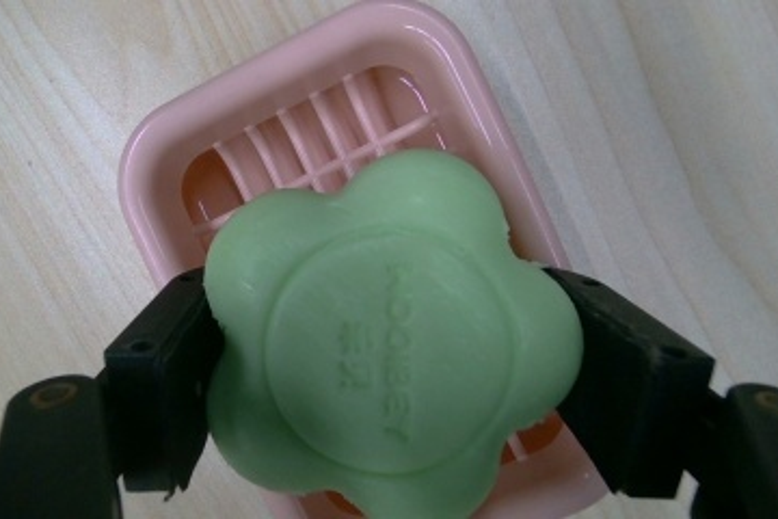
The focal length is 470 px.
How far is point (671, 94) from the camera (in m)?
0.12
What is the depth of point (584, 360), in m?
0.08
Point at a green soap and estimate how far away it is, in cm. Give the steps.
Pixel: (403, 351)
Endpoints: (226, 338), (581, 332)
Size in pixels = √((581 - 226)² + (338 - 332)²) = 355 px
Physical size ≈ 5.7 cm
Distance = focal length × physical size / size in pixels = 470 × 5.7 / 355 = 7.5 cm
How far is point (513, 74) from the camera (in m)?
0.13
